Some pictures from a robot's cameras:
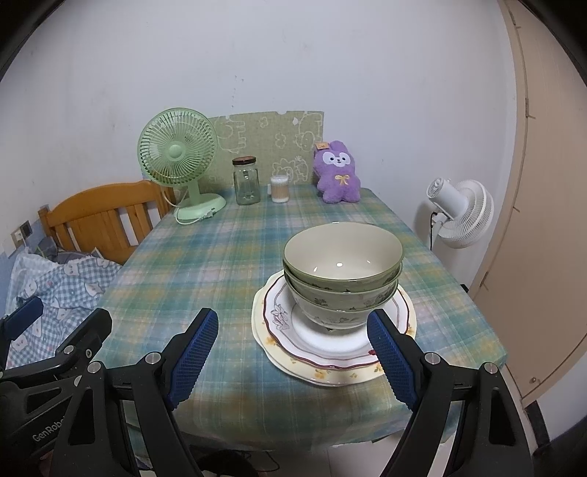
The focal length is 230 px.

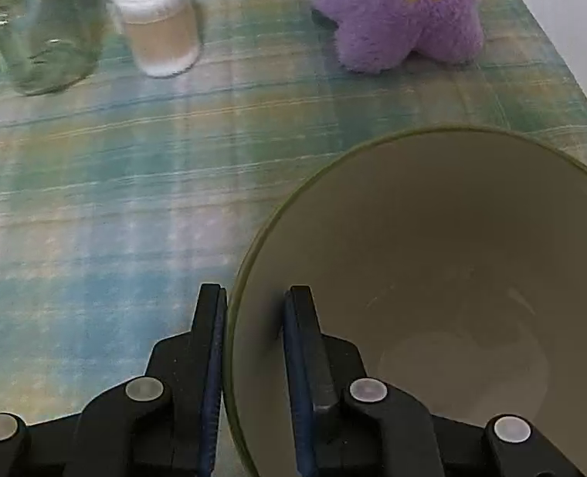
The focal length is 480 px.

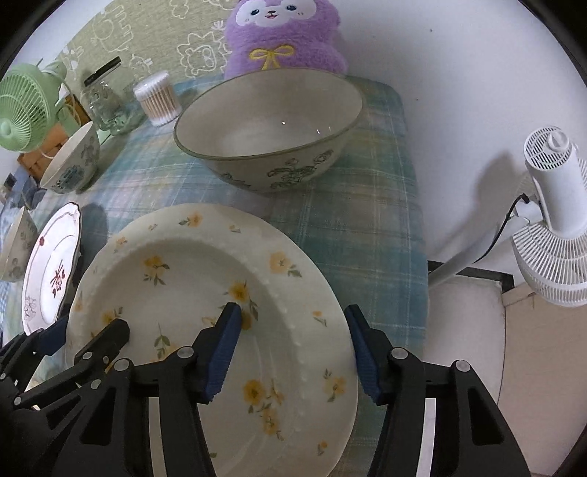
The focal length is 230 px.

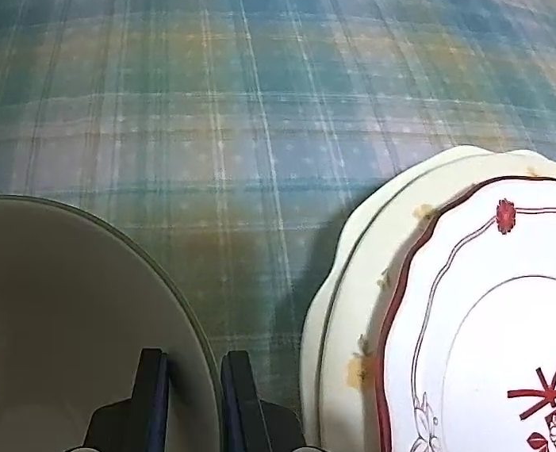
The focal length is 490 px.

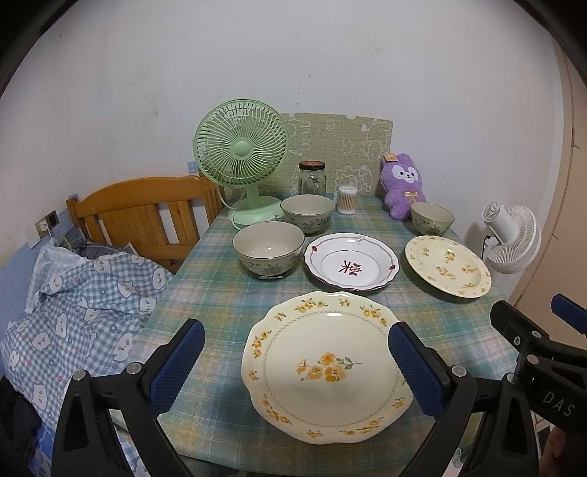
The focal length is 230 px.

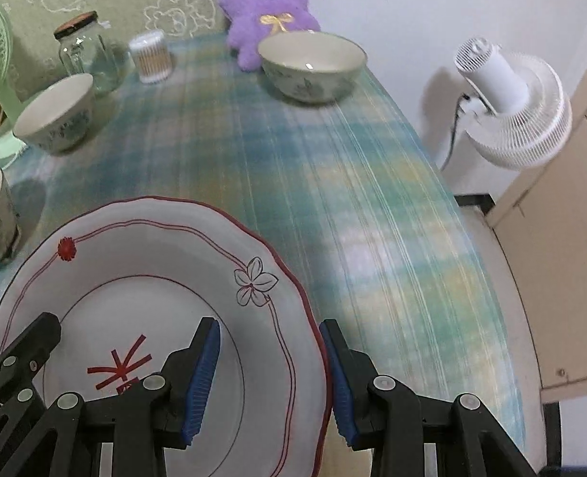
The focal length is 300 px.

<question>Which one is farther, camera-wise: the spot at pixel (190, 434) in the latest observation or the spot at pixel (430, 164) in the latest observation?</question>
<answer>My answer is the spot at pixel (430, 164) in the latest observation.</answer>
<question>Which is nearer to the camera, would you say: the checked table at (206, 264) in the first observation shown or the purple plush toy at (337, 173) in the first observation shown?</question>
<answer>It's the checked table.</answer>
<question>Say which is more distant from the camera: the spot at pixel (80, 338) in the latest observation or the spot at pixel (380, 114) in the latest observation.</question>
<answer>The spot at pixel (380, 114) in the latest observation is further away.</answer>
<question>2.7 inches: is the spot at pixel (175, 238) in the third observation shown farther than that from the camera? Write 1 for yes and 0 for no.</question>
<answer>1</answer>
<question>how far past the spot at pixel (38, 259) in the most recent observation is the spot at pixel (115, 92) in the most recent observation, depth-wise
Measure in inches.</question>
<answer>It's 9.7 inches farther away.</answer>
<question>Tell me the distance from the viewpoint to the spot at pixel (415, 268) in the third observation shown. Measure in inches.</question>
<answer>The camera is 5.3 inches from the spot at pixel (415, 268) in the third observation shown.</answer>
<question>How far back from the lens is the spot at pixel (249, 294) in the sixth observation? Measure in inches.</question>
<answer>4.5 inches, roughly.</answer>
